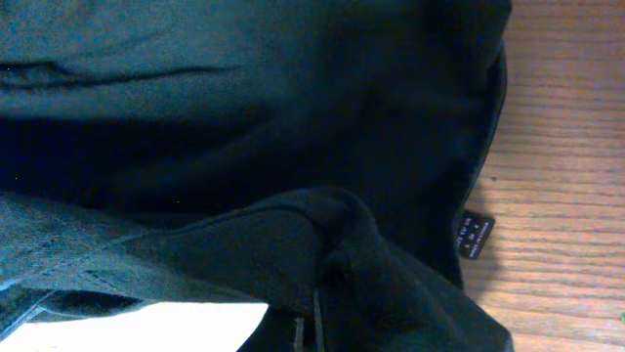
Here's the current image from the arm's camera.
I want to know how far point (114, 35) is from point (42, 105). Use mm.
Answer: 46
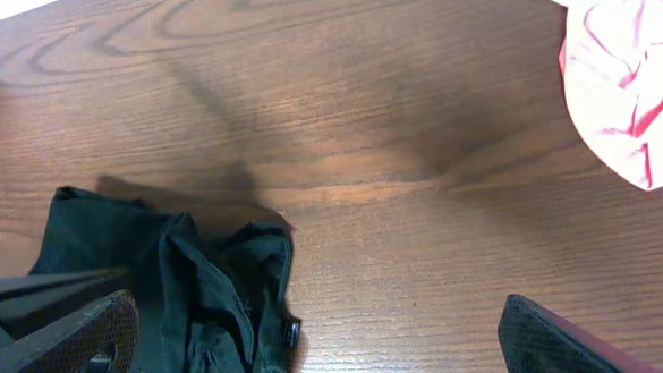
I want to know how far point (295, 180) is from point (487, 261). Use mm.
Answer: 167
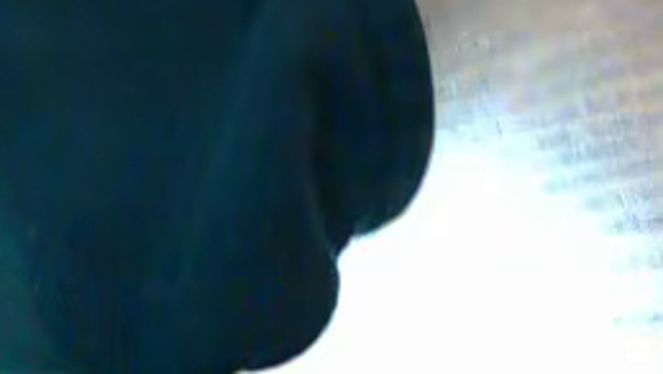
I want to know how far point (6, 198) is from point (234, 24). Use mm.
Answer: 75
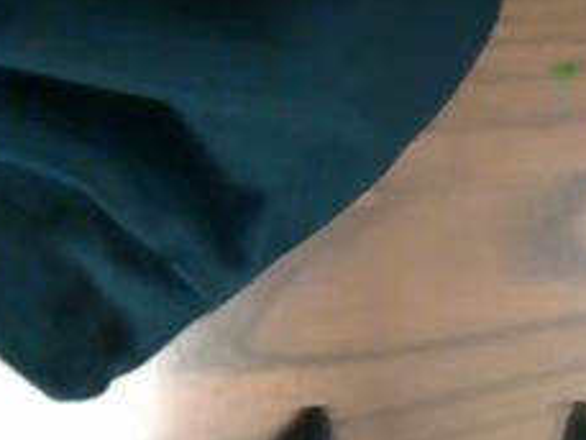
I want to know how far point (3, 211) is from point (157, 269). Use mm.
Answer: 32
